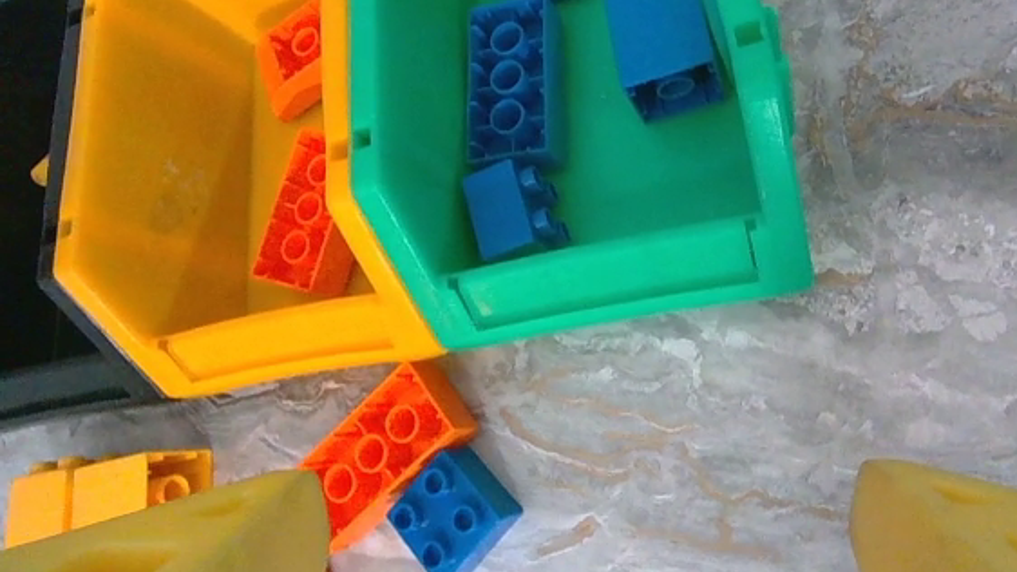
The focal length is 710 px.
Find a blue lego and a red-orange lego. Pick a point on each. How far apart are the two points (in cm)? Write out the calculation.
Blue lego: at (455, 514), depth ~ 23.0 cm
Red-orange lego: at (384, 442), depth ~ 24.8 cm
Gap across the image ~ 3.3 cm
Depth gap = 24.8 - 23.0 = 1.8 cm
Total distance = sqrt(gap across the image**2 + depth gap**2) = sqrt(3.3**2 + 1.8**2) = 3.8 cm
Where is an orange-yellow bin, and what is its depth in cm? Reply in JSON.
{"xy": [181, 178], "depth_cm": 28.4}
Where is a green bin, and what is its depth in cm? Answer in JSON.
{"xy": [561, 69], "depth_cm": 27.2}
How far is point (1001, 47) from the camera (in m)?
0.228
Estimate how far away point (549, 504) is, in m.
0.243
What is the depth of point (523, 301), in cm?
22.1
